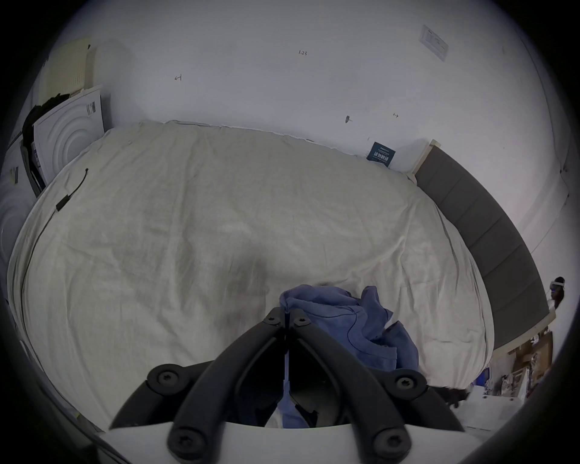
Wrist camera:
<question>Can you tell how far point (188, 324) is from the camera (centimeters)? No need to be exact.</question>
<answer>19 centimeters</answer>
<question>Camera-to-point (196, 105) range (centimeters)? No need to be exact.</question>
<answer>69 centimeters</answer>
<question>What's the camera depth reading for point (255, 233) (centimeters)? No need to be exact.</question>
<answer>32 centimeters</answer>
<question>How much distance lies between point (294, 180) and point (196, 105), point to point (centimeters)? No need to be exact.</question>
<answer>80 centimeters</answer>
